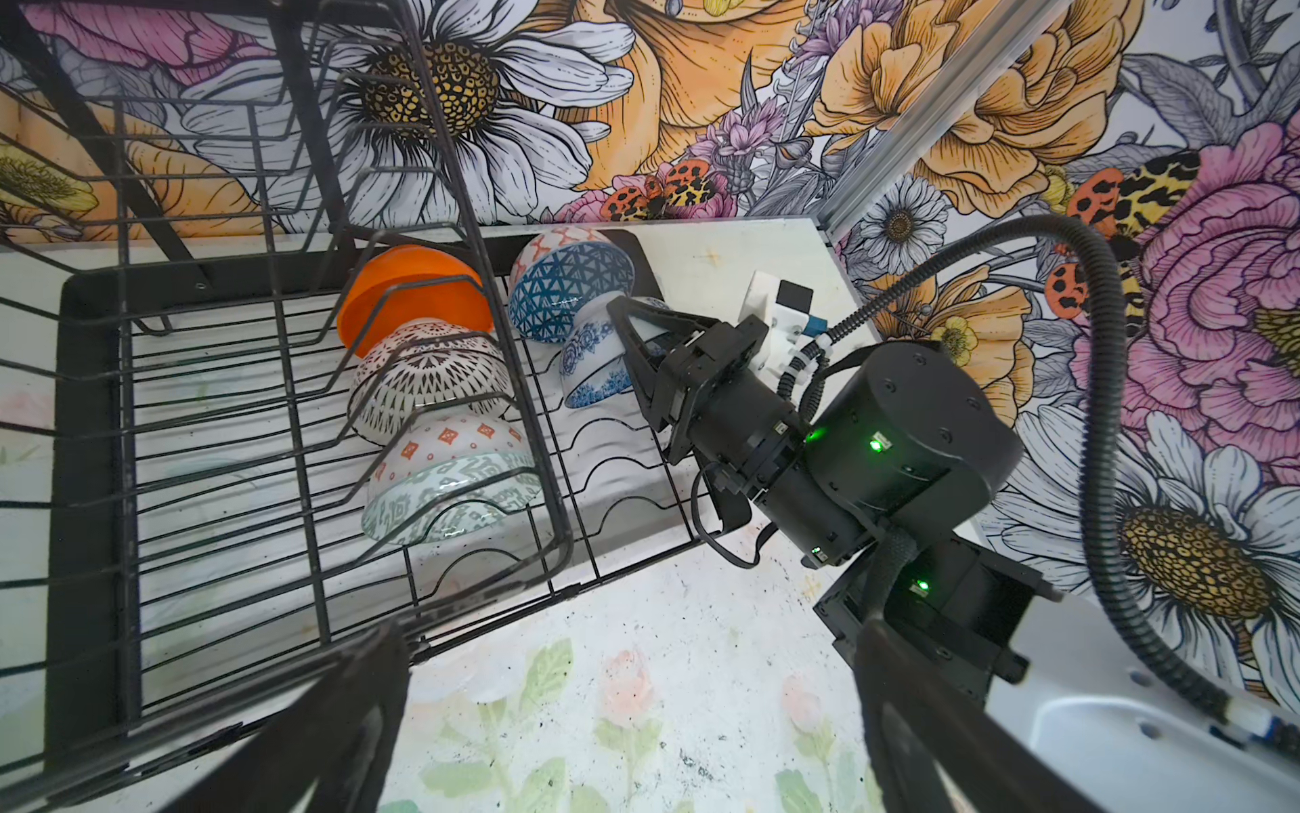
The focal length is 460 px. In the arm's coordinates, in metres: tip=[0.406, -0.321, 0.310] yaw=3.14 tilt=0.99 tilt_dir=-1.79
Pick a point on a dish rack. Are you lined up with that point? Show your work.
Dish rack: pixel (214, 580)
Where the gripper would land if it went straight down: (506, 654)
Offset right in the image ≈ -0.194 m
Offset up in the image ≈ 0.043 m
Image right, in the arm's axes = (cos(yaw), sin(yaw)) = (cos(3.14), sin(3.14)) = (-1.000, 0.002)
Image up, in the arm's axes = (-sin(yaw), cos(yaw)) = (-0.002, -1.000)
Move = offset right * image right + offset up * image up = -0.194 * (-1.000, 0.002) + 0.043 * (-0.002, -1.000) = (0.194, -0.043) m
Goal = tip + move = (0.406, -0.321) + (0.194, -0.043) = (0.600, -0.364) m
Distance to move = sqrt(0.194^2 + (-0.043)^2) = 0.199 m
Lined up (within 0.02 m)? 0.199 >= 0.02, so no
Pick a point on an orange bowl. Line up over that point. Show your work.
Orange bowl: pixel (453, 303)
Where the gripper would land if it went straight down: (506, 654)
Offset right in the image ≈ -0.070 m
Offset up in the image ≈ 0.211 m
Image right, in the arm's axes = (cos(yaw), sin(yaw)) = (cos(3.14), sin(3.14)) = (-1.000, 0.002)
Image up, in the arm's axes = (-sin(yaw), cos(yaw)) = (-0.002, -1.000)
Move = offset right * image right + offset up * image up = -0.070 * (-1.000, 0.002) + 0.211 * (-0.002, -1.000) = (0.070, -0.211) m
Goal = tip + move = (0.406, -0.321) + (0.070, -0.211) = (0.476, -0.532) m
Distance to move = sqrt(0.070^2 + (-0.211)^2) = 0.222 m
Lined up before the move (within 0.02 m)? 0.222 >= 0.02, so no
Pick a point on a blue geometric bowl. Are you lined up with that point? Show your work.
Blue geometric bowl: pixel (579, 272)
Where the gripper would land if it went straight down: (506, 654)
Offset right in the image ≈ 0.019 m
Offset up in the image ≈ 0.257 m
Image right, in the arm's axes = (cos(yaw), sin(yaw)) = (cos(3.14), sin(3.14)) = (-1.000, 0.002)
Image up, in the arm's axes = (-sin(yaw), cos(yaw)) = (-0.002, -1.000)
Move = offset right * image right + offset up * image up = 0.019 * (-1.000, 0.002) + 0.257 * (-0.002, -1.000) = (-0.020, -0.257) m
Goal = tip + move = (0.406, -0.321) + (-0.020, -0.257) = (0.386, -0.578) m
Distance to move = sqrt((-0.020)^2 + (-0.257)^2) = 0.258 m
Lined up (within 0.02 m)? 0.258 >= 0.02, so no
